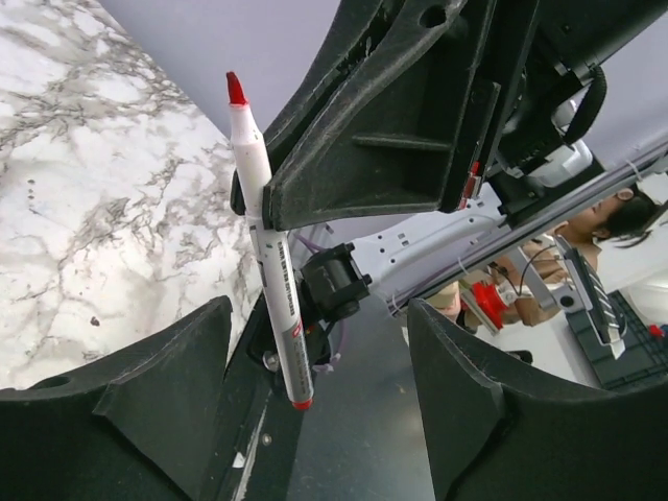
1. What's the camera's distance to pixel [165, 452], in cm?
Somewhere near 9.1 centimeters.
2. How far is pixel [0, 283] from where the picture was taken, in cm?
That's 33.2 centimeters.
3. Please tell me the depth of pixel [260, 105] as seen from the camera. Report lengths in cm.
Roughly 73.2 centimeters from the viewpoint.
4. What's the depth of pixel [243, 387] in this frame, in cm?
Close to 47.3 centimeters.
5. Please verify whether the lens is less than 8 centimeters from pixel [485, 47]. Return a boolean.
False
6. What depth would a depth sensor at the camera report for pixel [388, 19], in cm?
I'd estimate 13.5 centimeters.
